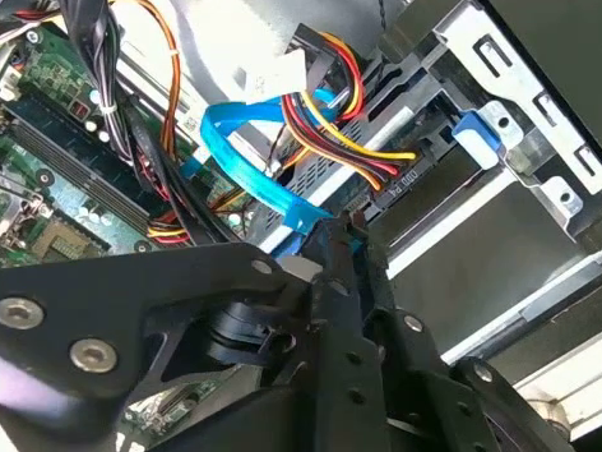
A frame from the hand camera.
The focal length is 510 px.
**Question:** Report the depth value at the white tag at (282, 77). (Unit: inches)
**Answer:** 7 inches, roughly.

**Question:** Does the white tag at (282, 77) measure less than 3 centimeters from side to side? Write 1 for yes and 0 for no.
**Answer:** 1

